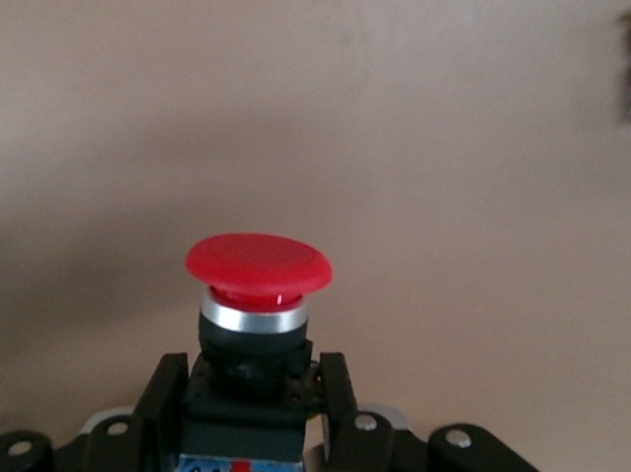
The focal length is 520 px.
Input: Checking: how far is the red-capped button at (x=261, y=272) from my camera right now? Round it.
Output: Approximately 13 cm.
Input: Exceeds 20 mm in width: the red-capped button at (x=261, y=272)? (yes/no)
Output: yes
